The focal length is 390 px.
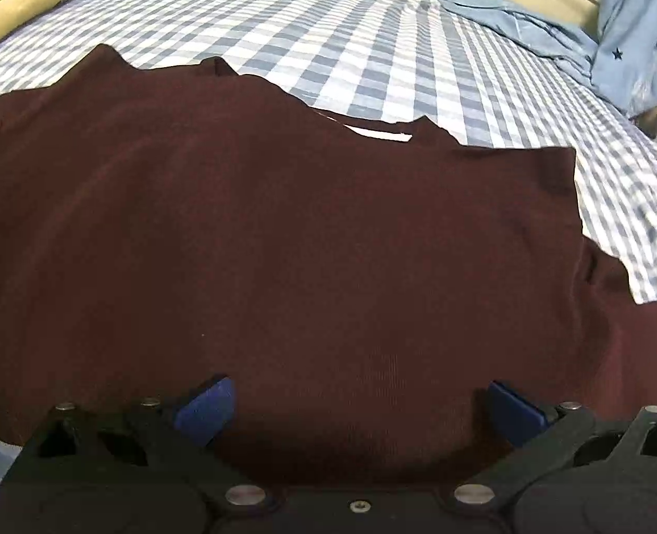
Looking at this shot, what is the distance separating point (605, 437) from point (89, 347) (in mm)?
190

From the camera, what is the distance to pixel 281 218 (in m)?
0.215

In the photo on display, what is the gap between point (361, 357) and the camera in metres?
0.172

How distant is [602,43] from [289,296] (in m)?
1.046

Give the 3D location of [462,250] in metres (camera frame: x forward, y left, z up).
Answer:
(0.227, -0.081, 0.010)

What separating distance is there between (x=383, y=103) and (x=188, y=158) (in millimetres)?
217

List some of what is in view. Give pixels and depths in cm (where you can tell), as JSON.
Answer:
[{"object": "white neck label", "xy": [382, 134]}, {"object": "blue-checked bed sheet", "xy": [460, 60], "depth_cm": 51.5}]

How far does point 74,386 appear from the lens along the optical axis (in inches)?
5.33

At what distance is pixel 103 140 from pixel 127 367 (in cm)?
17.6

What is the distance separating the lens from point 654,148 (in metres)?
0.558

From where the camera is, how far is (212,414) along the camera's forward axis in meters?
0.111

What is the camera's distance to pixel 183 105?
0.266 metres

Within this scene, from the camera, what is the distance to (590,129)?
1.661 ft

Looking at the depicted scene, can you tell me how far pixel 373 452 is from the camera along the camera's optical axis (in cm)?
14.5

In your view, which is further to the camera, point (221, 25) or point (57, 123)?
point (221, 25)

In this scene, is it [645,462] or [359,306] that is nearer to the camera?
[645,462]

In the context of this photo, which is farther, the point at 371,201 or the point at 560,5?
the point at 560,5

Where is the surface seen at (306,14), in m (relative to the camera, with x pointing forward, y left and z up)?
(0.510, 0.043, 0.392)
